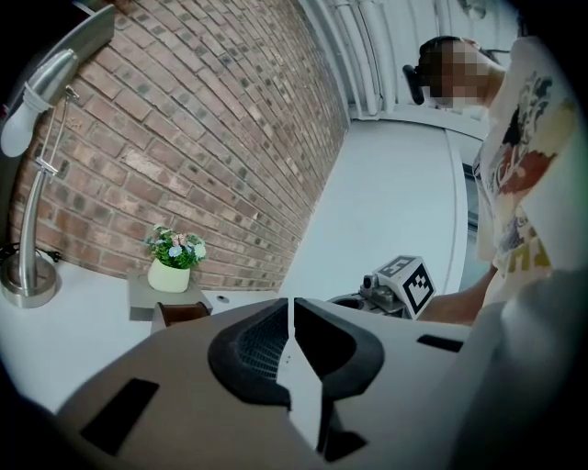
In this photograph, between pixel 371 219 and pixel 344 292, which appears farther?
pixel 371 219

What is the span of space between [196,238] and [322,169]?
3.374ft

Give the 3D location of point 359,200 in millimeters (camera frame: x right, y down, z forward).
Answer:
(528, -255, 1033)

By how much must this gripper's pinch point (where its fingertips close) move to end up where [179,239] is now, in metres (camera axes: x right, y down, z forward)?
(-0.322, -0.035, 0.210)

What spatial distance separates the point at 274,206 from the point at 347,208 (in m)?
0.617

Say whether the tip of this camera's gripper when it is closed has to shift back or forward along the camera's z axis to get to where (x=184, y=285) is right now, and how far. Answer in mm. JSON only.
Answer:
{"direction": "forward", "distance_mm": 238}

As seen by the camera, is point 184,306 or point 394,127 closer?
point 184,306

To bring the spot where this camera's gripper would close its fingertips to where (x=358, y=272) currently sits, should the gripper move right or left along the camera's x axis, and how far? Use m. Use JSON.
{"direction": "right", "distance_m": 0.434}

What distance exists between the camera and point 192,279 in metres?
0.462

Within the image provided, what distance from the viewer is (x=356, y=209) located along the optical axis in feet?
3.343

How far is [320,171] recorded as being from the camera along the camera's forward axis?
3.419ft

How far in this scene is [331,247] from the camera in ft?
3.298

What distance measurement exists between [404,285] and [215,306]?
0.580 m

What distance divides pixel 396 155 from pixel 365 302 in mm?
1427

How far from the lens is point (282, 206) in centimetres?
80.3

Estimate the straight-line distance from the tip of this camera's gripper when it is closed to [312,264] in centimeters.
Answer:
93.6

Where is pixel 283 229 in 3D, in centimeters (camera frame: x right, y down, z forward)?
(-6.4, -2.2, 87.2)

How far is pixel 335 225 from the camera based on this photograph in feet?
3.433

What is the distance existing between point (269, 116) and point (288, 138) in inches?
6.68

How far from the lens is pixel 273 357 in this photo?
2.90 inches

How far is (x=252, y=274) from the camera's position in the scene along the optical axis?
74.9cm

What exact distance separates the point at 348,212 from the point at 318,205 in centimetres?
26.2

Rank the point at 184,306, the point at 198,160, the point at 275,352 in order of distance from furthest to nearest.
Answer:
1. the point at 198,160
2. the point at 184,306
3. the point at 275,352

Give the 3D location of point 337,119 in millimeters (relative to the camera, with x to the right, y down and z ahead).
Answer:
(412, -1056, 1055)

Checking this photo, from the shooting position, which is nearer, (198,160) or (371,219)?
(198,160)

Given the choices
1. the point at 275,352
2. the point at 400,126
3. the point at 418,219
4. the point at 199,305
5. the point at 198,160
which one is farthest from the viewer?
the point at 400,126

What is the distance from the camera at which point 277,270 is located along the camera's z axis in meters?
0.948
